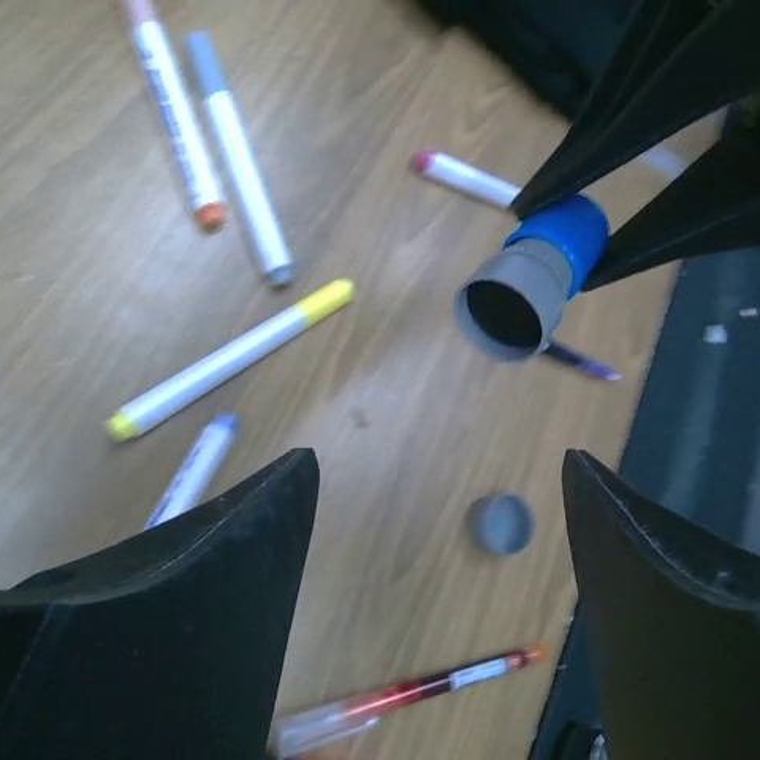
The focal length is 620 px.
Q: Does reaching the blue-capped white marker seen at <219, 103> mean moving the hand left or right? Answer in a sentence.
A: Relative to the end effector, the blue-capped white marker seen at <219, 103> falls on the left.
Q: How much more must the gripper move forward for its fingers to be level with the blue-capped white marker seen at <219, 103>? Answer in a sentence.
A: Looking down the gripper's axis, the fingertips are behind the blue-capped white marker seen at <219, 103> by 0.204 meters.
